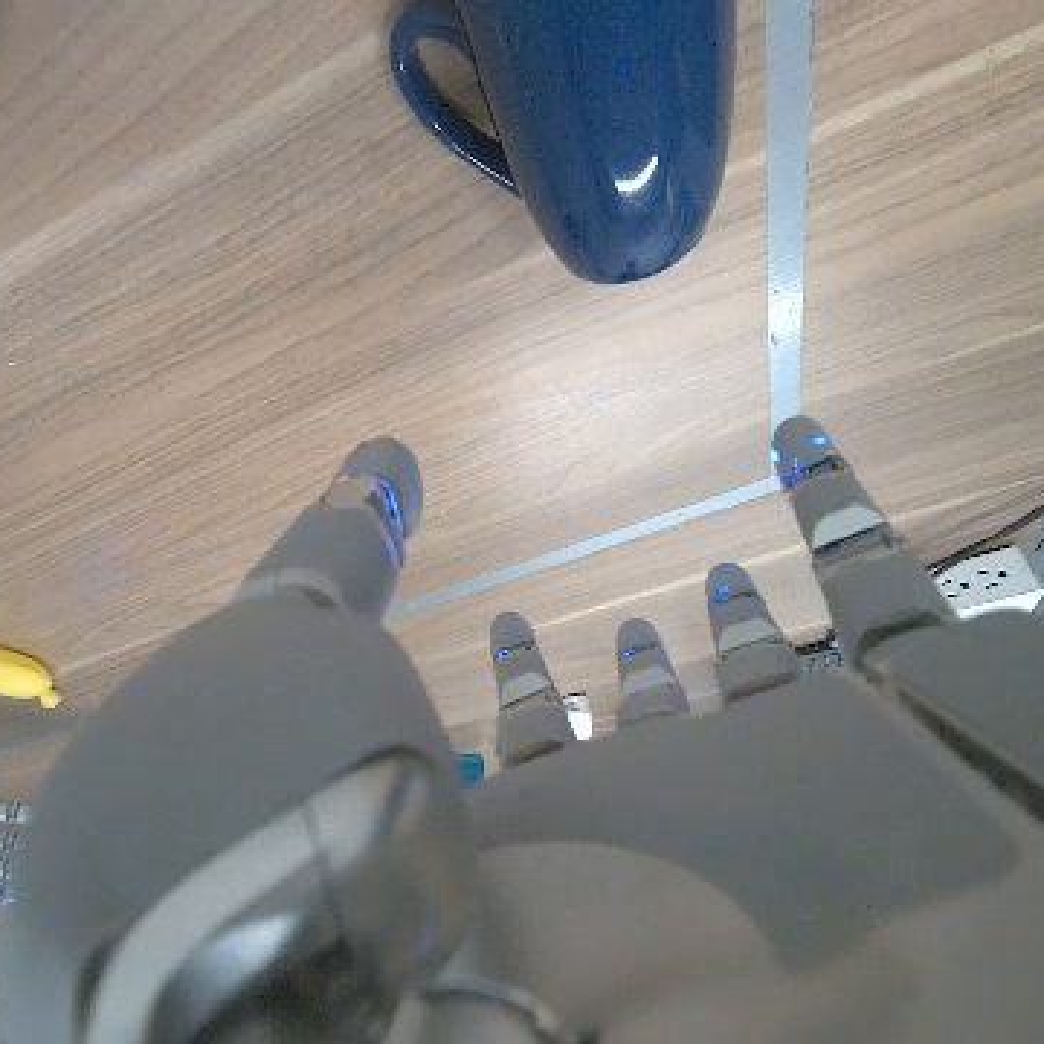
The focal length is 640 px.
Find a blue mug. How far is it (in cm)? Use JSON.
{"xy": [604, 71], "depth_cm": 19.2}
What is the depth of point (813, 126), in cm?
28.8
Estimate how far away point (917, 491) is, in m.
0.52
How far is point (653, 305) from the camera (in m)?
0.35
